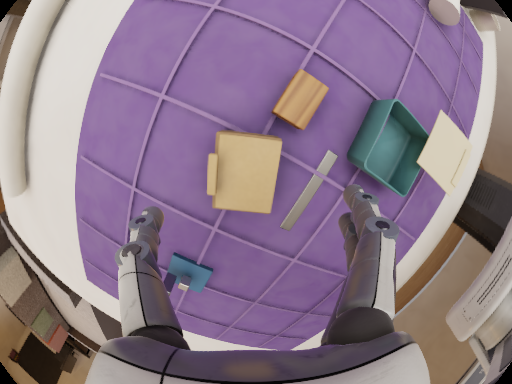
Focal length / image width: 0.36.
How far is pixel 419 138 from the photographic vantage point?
0.192 m

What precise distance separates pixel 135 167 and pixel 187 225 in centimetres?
11.8

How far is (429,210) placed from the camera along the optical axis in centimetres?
27.2

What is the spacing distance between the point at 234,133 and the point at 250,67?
0.090m

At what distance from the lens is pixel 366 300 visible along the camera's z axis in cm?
3.7

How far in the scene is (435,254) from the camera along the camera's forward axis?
1423 millimetres

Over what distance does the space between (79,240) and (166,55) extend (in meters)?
0.430

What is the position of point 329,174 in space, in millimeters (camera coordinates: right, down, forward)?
(101, -24, 239)

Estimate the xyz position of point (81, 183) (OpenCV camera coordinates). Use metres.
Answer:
(-0.321, -0.016, 0.232)

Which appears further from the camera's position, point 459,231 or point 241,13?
point 459,231

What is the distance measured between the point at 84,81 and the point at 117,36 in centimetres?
10.1

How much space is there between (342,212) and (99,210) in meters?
0.421

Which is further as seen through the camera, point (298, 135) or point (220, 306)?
point (220, 306)

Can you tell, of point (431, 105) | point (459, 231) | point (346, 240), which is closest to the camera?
point (346, 240)

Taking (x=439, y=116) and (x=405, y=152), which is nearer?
(x=439, y=116)

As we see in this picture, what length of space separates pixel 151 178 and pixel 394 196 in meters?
0.388

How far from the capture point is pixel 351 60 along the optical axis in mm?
179

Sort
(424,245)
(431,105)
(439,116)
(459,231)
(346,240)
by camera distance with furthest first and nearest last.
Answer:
1. (459,231)
2. (424,245)
3. (431,105)
4. (439,116)
5. (346,240)

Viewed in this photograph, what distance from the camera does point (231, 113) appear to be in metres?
0.208

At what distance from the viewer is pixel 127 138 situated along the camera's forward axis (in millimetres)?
212

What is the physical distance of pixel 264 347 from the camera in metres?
0.448

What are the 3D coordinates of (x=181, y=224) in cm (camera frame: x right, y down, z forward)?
(-11.4, 5.0, 26.4)

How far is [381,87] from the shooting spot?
0.191m
